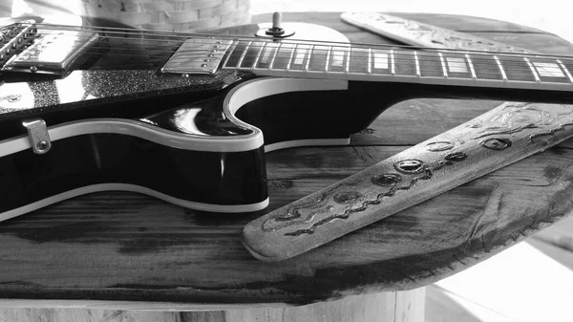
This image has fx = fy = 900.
i need the depth for the point at (127, 217)
[centimetres] No need to be exact.
48 cm.

From this vantage point, how far off is the humbucker pickup at (197, 56)? [centimetres] No need to be exact.
It's 54 cm away.

What's the camera's distance to the point at (504, 219)? [centimetres] No need to be exact.
Close to 46 cm.

Tell me the distance from the viewpoint to the point at (397, 195). [centimetres] No need to be exact.
47 cm or so.

is the camera less than 20 cm away from the point at (20, 266)
(yes/no)
no

So how far is the humbucker pickup at (197, 56) from the point at (20, 266)? [centimetres] No need to be exact.
Approximately 17 cm.

